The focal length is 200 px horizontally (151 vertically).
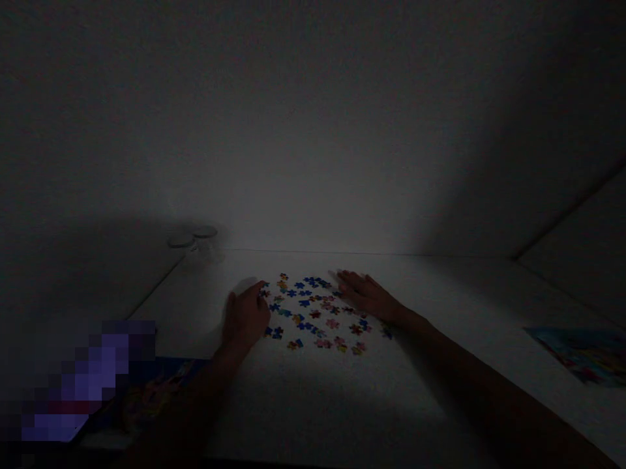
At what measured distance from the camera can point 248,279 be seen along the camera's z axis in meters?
0.47

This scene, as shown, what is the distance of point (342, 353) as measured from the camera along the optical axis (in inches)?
13.33

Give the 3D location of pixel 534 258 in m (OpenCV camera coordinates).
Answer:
(0.535, 0.079, 0.576)

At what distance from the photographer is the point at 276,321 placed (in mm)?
376

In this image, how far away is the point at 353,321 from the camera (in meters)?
0.40

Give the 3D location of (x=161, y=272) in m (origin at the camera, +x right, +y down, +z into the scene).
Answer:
(-0.340, 0.115, 0.417)

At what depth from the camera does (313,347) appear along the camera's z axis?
0.34 metres

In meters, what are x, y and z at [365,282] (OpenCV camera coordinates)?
(0.111, 0.138, 0.464)

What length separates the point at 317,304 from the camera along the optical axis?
422 millimetres

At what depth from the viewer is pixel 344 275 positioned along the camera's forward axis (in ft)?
1.62

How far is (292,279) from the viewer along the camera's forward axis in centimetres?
48.6

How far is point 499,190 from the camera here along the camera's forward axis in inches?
21.56
